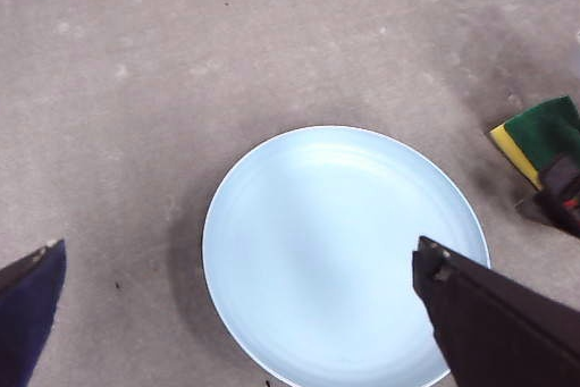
How much do the fingers need to go left or right to get in line with the plate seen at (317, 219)? Tell me briefly.
Just about 59 mm right.
